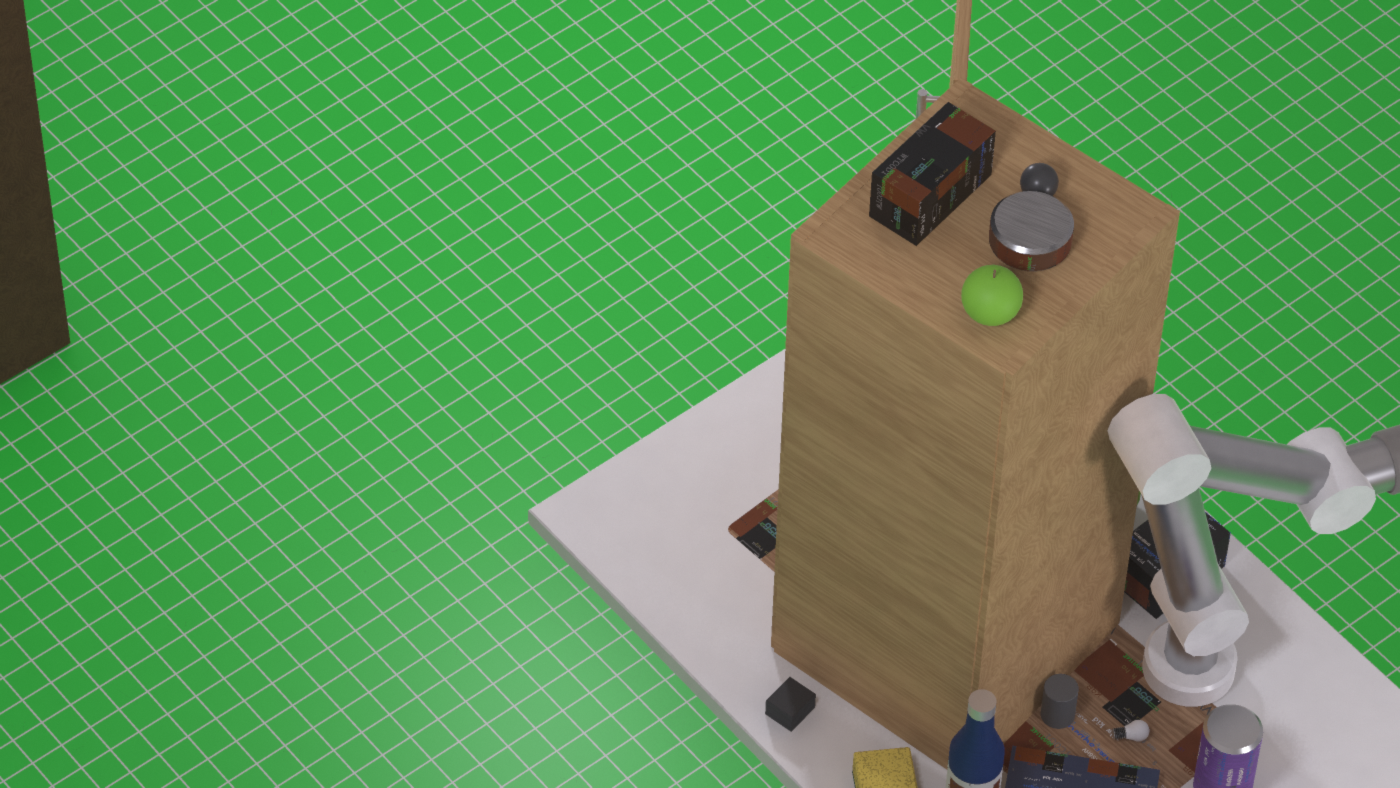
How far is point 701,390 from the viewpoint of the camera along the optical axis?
6551 mm

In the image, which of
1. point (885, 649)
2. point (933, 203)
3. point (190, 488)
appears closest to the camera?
point (933, 203)

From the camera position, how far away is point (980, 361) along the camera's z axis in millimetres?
4800

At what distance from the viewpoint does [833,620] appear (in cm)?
532.3

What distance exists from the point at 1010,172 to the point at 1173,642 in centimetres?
69.7

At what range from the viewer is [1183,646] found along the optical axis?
5.328 m

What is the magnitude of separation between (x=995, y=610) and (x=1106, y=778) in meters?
0.322

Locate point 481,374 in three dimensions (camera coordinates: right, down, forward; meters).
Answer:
(-0.299, -0.027, 6.562)

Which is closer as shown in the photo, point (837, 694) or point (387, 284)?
point (837, 694)

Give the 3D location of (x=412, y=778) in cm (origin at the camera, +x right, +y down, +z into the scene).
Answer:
(-36.9, 49.3, 614.9)

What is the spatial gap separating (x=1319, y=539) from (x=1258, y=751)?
1183 mm

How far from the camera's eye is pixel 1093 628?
213.57 inches

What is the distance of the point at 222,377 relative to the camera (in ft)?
21.493

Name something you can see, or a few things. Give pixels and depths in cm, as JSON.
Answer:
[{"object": "block", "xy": [790, 704], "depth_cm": 537.9}, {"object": "bottle", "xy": [977, 747], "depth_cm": 517.7}]

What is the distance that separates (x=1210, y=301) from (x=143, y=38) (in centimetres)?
158.7

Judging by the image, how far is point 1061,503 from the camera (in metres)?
5.109

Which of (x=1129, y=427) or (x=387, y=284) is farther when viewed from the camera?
(x=387, y=284)

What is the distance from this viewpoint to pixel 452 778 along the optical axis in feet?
20.178
